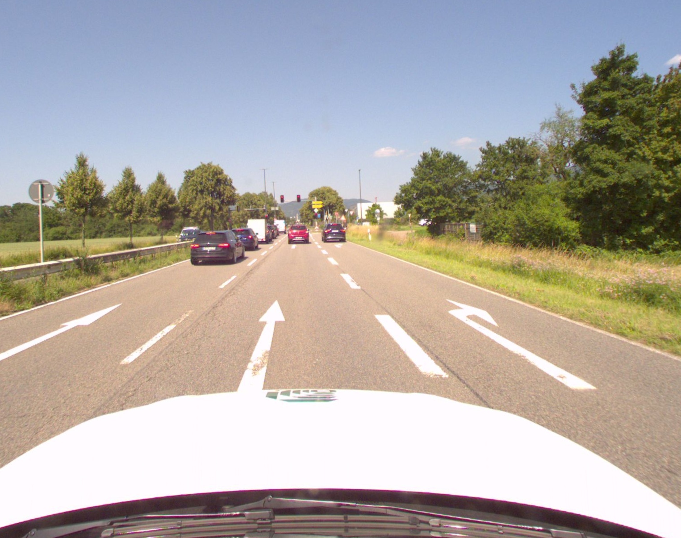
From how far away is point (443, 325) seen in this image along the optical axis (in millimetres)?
6711

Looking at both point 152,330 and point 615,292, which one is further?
point 615,292

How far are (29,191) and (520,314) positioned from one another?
439 inches

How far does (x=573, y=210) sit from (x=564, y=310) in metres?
23.3

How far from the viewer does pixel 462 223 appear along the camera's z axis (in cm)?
3967

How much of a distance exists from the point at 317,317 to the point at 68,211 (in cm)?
3964

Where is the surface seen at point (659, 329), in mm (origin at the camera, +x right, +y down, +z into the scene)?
(4048, 728, 6162)

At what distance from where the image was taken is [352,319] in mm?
7266

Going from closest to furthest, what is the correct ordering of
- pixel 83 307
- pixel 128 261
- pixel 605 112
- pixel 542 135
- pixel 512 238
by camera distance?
pixel 83 307 → pixel 128 261 → pixel 605 112 → pixel 542 135 → pixel 512 238

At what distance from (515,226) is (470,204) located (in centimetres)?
1610

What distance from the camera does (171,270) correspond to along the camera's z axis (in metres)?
15.3

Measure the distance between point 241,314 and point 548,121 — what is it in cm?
2853

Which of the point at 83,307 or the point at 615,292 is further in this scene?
the point at 615,292

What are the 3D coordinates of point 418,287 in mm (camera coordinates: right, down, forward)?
(1749, 402, 10488)

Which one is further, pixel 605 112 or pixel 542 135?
pixel 542 135

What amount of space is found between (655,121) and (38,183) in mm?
26192

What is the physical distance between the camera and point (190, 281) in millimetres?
12056

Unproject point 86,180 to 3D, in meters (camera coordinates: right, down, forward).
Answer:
(-23.92, -8.11, 37.70)

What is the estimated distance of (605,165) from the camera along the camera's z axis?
21.9 metres

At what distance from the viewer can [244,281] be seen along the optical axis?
38.9ft

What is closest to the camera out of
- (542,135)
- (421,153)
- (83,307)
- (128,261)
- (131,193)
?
(83,307)

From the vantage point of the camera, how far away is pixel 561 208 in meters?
24.4

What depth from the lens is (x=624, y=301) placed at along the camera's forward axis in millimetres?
8850
